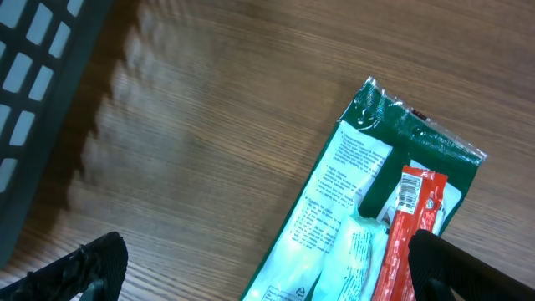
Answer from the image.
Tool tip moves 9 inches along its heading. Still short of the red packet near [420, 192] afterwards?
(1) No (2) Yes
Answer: (1) No
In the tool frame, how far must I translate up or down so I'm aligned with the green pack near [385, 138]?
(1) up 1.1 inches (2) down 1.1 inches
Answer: (2) down 1.1 inches
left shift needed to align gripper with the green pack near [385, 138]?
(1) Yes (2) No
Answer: (2) No
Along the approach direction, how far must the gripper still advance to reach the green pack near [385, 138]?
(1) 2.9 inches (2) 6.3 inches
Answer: (2) 6.3 inches
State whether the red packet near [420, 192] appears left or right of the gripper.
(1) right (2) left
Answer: (1) right
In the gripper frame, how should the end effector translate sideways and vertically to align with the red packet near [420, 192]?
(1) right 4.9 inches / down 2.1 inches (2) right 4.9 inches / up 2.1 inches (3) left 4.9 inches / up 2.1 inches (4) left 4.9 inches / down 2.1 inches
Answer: (1) right 4.9 inches / down 2.1 inches
